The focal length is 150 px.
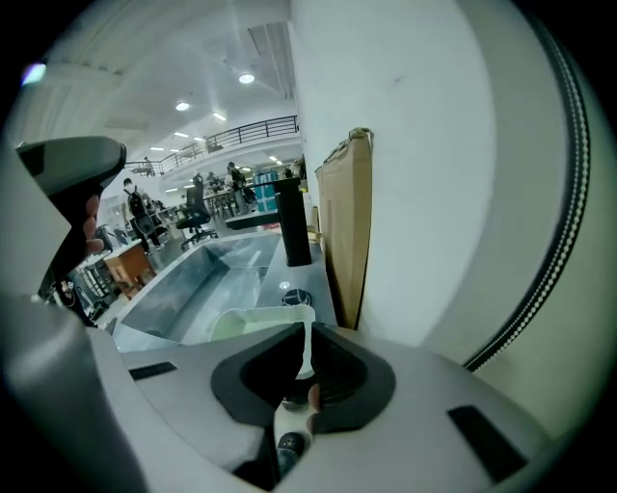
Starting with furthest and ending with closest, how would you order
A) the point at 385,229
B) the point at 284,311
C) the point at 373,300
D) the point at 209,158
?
1. the point at 209,158
2. the point at 284,311
3. the point at 373,300
4. the point at 385,229

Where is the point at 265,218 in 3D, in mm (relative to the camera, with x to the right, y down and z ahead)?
(-80, -55, 262)

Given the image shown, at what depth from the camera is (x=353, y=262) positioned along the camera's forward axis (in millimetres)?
149

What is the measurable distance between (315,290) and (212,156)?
23.813ft

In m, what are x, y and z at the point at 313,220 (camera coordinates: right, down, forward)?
(0.044, -0.224, 1.165)

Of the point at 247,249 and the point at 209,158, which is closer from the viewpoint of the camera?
the point at 247,249

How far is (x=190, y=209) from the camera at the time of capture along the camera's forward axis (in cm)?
193.5

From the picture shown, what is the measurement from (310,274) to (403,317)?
20.3 centimetres

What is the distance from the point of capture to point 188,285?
1.352 ft

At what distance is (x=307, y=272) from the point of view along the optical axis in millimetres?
286

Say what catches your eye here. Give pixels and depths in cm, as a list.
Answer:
- black faucet (292, 222): 26.9 cm

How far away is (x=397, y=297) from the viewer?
0.294ft

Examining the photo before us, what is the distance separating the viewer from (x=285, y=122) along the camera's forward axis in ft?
16.308

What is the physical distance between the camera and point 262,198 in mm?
2484

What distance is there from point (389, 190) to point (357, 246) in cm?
6.6

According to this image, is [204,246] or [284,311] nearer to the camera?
[284,311]

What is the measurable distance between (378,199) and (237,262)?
0.570 meters

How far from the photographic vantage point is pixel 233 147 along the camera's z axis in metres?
4.866
